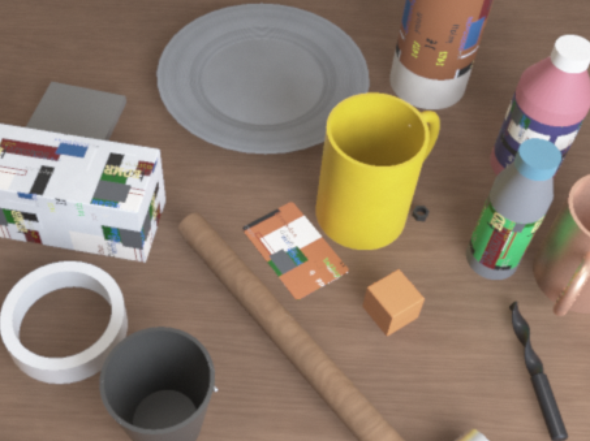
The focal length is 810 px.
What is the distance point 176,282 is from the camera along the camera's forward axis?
666 millimetres

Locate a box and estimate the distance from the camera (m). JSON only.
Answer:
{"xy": [25, 184], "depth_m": 0.626}

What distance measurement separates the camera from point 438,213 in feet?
2.372

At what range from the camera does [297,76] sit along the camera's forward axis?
2.651 feet

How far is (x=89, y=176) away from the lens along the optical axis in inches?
24.98

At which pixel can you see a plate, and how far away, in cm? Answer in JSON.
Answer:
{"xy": [259, 77], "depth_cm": 80.4}

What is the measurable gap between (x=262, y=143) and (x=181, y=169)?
0.078 m

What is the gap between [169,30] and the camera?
843 mm

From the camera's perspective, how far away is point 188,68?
0.798 metres

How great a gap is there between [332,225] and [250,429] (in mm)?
185

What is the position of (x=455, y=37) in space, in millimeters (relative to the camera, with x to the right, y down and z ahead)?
(143, -164, 720)

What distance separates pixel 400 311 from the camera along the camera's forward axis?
24.67 inches

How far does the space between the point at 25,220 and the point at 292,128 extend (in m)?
0.259

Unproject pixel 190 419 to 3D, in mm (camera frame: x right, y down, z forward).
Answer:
(-67, 128, 519)

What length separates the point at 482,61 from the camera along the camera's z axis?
2.757 ft
